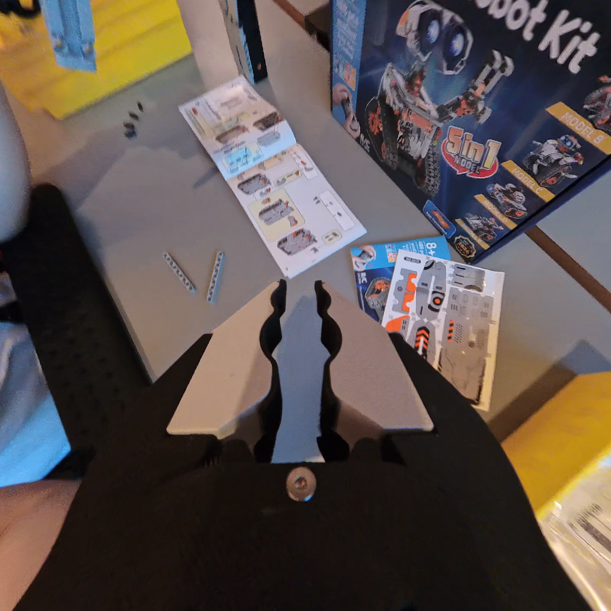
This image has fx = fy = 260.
[request] point (x=597, y=310) further than 50 cm from cam
True or false?
[reply] False.
[request] How far into the scene is the bench at (x=132, y=205), counting from the camera? Roughly is fine.
[reply] 38 cm.
[request] What's the distance to point (x=212, y=436) from the camera position? Roughly is fine.
[reply] 6 cm.
[request] point (x=473, y=315) or point (x=459, y=53) nearer to camera
[reply] Point (x=459, y=53).
[request] which is nearer, point (x=101, y=190) or point (x=576, y=369)
[reply] Point (x=576, y=369).
[request] Need depth of point (x=410, y=583) from the camera. Roughly is fine.
[reply] 4 cm.
[request] If you stretched a string from the bench at (x=132, y=205) straight to point (x=410, y=583), how long would it be? Roughly is fine.
[reply] 48 cm.
